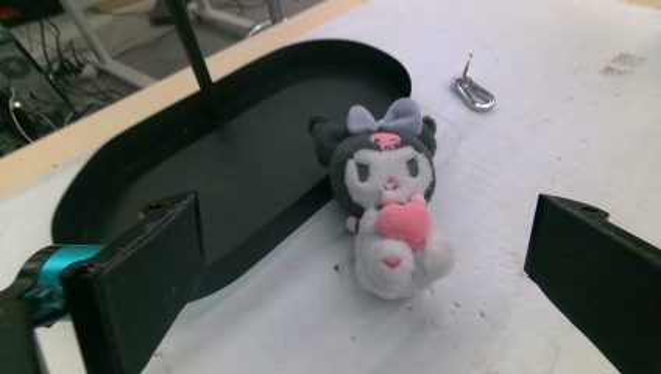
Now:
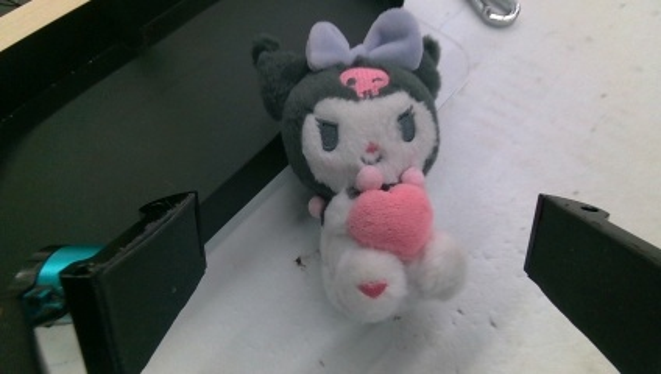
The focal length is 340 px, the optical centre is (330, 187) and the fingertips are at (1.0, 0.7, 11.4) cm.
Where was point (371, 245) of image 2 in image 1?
[391, 236]
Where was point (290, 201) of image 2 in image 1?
[330, 227]
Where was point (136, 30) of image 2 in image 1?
[220, 110]
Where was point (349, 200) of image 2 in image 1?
[376, 211]
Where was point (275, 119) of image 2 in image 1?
[324, 166]
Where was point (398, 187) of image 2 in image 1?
[407, 204]
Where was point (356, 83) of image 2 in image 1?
[380, 141]
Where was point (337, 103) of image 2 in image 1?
[368, 152]
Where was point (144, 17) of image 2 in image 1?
[226, 101]
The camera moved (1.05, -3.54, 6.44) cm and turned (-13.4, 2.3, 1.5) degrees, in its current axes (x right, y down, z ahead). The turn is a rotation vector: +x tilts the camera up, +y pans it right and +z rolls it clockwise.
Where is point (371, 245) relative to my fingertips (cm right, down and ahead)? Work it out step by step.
Match in image 1: (391, 236)
Lens distortion: small
With the camera's turn undone = (391, 236) rotated by (13.4, -2.3, -1.5) degrees = (377, 155)
Shift in y = 155 - 245 = -90 px
Pixels from centre = 155 - 187 = -32 px
Depth = (focal length * move down - pixels from centre * move ahead) / shift = (340 * (-3.54) - (-32) * 6.44) / (-90) = (-1203.6 - (-206.08)) / (-90) = -997.52 / (-90) = 11.1 cm
Right of the camera = (x - centre x) * depth / focal length = (371 - 330) * 11.1 / 340 = 1.3 cm
Down from the camera = (y - centre y) * depth / focal length = (245 - 187) * 11.1 / 340 = 1.9 cm
Offset = (right, down, depth) - fingertips = (1.3, 1.9, 11.1) - (1.0, 0.7, 11.4) = (0.3, 1.2, -0.3) cm
Is that point where the fingertips would close? yes
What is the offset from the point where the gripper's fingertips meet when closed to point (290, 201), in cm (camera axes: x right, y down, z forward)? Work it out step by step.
Match in image 1: (330, 227)
Lens distortion: small
With the camera's turn undone = (330, 227) rotated by (13.4, -2.3, -1.5) degrees = (316, 147)
Shift in y = 147 - 201 = -54 px
Pixels from centre = 147 - 187 = -40 px
Depth = (focal length * move down - pixels from centre * move ahead) / shift = (340 * (-3.54) - (-40) * 6.44) / (-54) = (-1203.6 - (-257.6)) / (-54) = -946 / (-54) = 17.5 cm
Right of the camera = (x - centre x) * depth / focal length = (290 - 330) * 17.5 / 340 = -2.1 cm
Down from the camera = (y - centre y) * depth / focal length = (201 - 187) * 17.5 / 340 = 0.7 cm
Offset = (right, down, depth) - fingertips = (-2.1, 0.7, 17.5) - (1.0, 0.7, 11.4) = (-3.1, 0.0, 6.1) cm
Is that point where the fingertips would close? no
